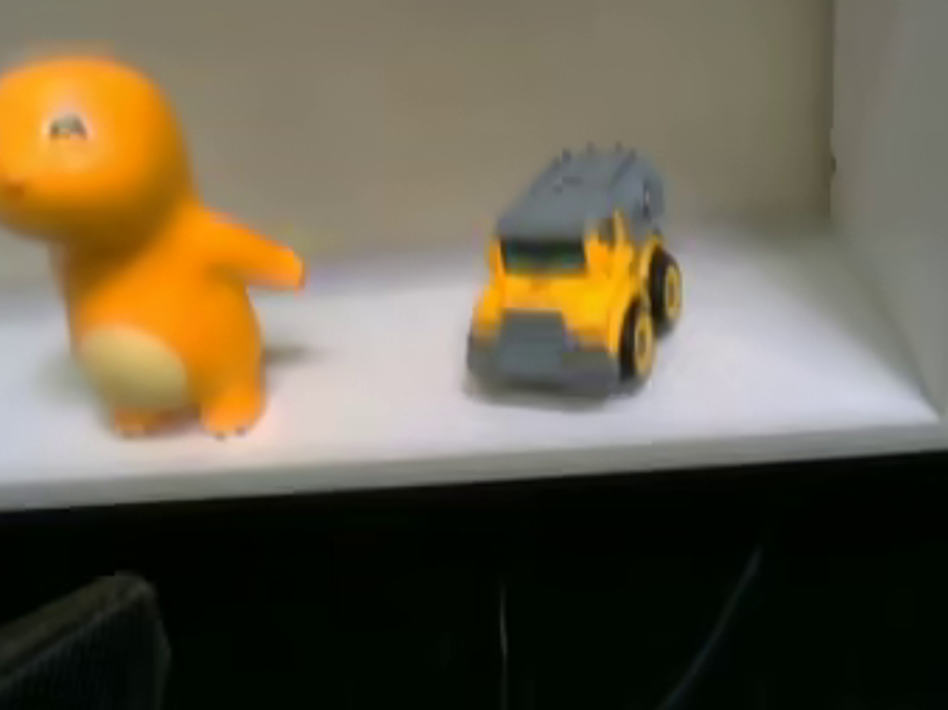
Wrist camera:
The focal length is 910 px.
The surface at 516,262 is 55 mm above the shelf.
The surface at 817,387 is 0 mm above the shelf.
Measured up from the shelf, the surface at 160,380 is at 30 mm.
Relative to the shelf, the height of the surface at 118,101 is 124 mm.
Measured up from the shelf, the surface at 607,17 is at 102 mm.
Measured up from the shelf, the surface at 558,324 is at 37 mm.
